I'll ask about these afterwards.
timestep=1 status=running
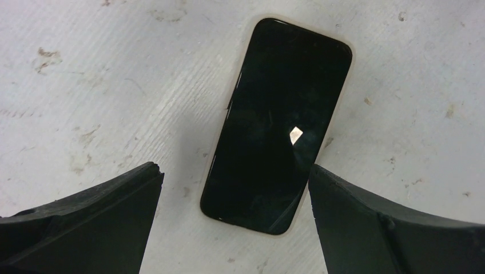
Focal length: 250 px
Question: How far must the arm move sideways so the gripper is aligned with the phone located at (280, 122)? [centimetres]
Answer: Looks like 3.3 centimeters to the right.

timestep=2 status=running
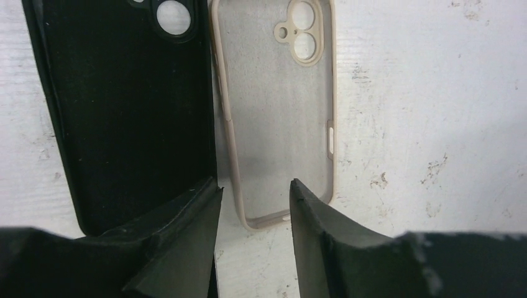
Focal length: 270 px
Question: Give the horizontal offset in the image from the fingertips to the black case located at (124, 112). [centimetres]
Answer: It comes to 6.7 centimeters to the left.

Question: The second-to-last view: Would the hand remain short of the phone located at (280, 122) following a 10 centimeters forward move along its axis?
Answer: nope

